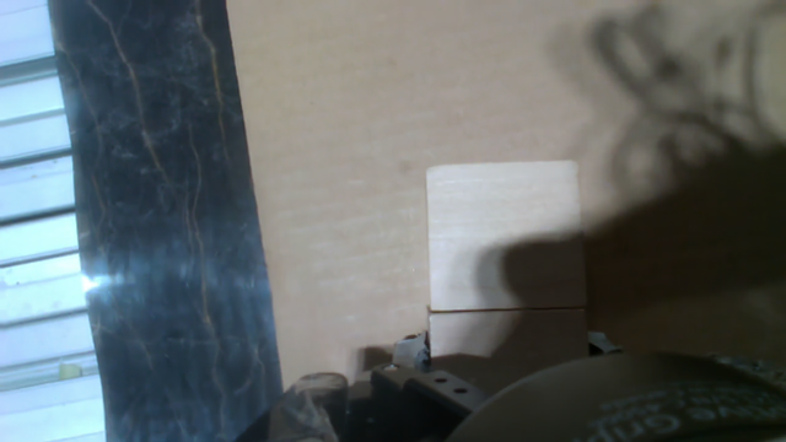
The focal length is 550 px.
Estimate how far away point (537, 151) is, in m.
0.23
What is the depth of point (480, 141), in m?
0.23
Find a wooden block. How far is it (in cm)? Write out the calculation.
Position in the image: (493, 345)
Edges: (431, 352), (587, 349)
Span in pixels = √((587 − 431)² + (352 − 349)²) = 156 px
Real span ≈ 4.8 cm
Depth = focal length × real span ÷ span in pixels = 550 × 4.8 ÷ 156 = 16.9 cm
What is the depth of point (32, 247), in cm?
25.1
